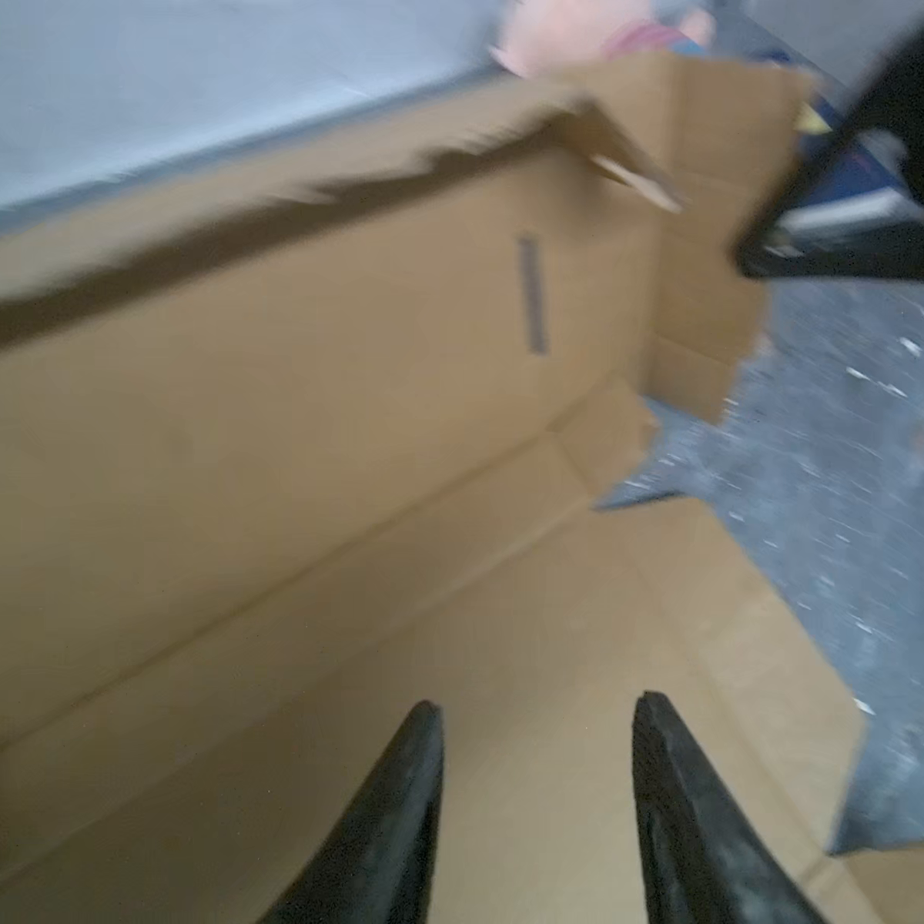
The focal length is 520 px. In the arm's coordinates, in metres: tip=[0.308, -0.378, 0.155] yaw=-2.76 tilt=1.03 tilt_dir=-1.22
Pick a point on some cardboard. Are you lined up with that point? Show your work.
Cardboard: at (217, 444)
Going straight down, the gripper lands at: (516, 767)
Error right in the picture ≈ -0.107 m
Error up in the picture ≈ 0.089 m
Picture right, in the arm's axes = (cos(yaw), sin(yaw)) = (cos(-2.76), sin(-2.76)) = (-0.928, -0.372)
Picture up, in the arm's axes = (-sin(yaw), cos(yaw)) = (0.372, -0.928)
Move = error right · picture right + error up · picture up = -0.107 · (-0.928, -0.372) + 0.089 · (0.372, -0.928) = (0.132, -0.043) m
New position = tip + move = (0.308, -0.378) + (0.132, -0.043) = (0.440, -0.421) m
Distance to move = √(0.132² + (-0.043)²) = 0.139 m
Lined up (within 0.02 m)? 0.139 ≥ 0.02, so no
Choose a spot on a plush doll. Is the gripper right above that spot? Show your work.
Plush doll: at (556, 33)
Going straight down, the gripper lands at: (516, 767)
Error right in the picture ≈ 0.023 m
Error up in the picture ≈ 0.408 m
Picture right, in the arm's axes = (cos(yaw), sin(yaw)) = (cos(-2.76), sin(-2.76)) = (-0.928, -0.372)
Picture up, in the arm's axes = (-sin(yaw), cos(yaw)) = (0.372, -0.928)
Move = error right · picture right + error up · picture up = 0.023 · (-0.928, -0.372) + 0.408 · (0.372, -0.928) = (0.130, -0.387) m
New position = tip + move = (0.308, -0.378) + (0.130, -0.387) = (0.438, -0.765) m
Distance to move = √(0.130² + (-0.387)²) = 0.408 m
Lined up (within 0.02 m)? 0.408 ≥ 0.02, so no
